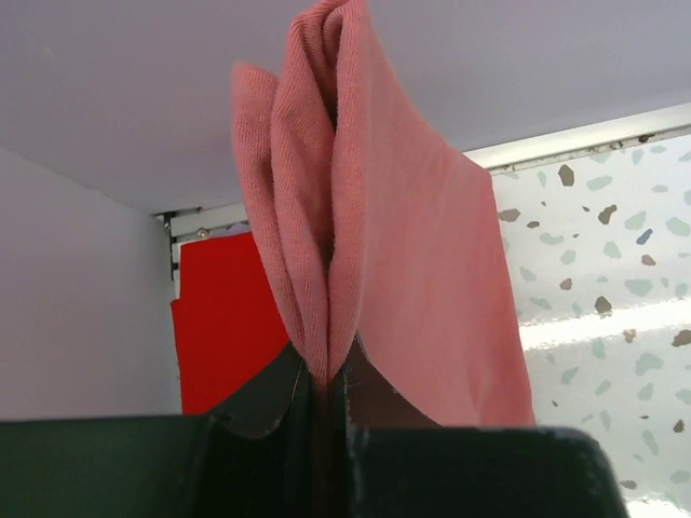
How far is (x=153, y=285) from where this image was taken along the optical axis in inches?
17.25

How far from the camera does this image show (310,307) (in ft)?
0.31

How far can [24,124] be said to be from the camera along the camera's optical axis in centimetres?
27.2

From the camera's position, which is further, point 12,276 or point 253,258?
point 253,258

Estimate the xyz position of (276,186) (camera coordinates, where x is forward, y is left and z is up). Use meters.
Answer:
(0.097, 0.017, 0.018)

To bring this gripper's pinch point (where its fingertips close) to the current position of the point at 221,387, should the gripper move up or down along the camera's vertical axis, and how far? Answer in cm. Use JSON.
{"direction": "down", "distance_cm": 8.1}

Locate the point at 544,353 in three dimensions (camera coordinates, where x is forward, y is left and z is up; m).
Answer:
(0.345, -0.158, -0.075)

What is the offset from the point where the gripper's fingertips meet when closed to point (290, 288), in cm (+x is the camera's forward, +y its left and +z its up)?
(-5.1, 0.6, 1.8)

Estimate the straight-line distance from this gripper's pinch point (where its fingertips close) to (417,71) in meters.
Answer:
0.20

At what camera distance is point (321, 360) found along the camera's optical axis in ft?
0.31

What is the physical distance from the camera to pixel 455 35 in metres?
0.24

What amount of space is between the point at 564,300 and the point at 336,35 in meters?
0.32

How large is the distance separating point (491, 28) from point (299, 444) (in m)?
0.26

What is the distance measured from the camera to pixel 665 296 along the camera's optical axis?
335 millimetres

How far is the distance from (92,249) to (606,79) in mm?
440

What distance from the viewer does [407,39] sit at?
0.24 metres

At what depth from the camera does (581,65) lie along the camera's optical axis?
288 millimetres

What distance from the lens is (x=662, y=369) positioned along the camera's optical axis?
1.068ft

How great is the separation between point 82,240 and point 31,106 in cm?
13.4

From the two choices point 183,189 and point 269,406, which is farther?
point 183,189

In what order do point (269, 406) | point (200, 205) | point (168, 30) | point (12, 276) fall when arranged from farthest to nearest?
point (200, 205)
point (12, 276)
point (168, 30)
point (269, 406)

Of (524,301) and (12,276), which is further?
(524,301)

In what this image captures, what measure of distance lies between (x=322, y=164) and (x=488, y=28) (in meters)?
0.20

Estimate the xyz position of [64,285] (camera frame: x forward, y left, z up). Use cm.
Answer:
(33.1, 22.9, -1.8)

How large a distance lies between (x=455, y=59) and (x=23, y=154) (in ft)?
1.04

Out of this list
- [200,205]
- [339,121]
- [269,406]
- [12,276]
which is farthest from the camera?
[200,205]

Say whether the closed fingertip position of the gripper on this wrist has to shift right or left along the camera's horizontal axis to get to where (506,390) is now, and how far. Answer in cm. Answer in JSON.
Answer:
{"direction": "right", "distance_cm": 12.5}
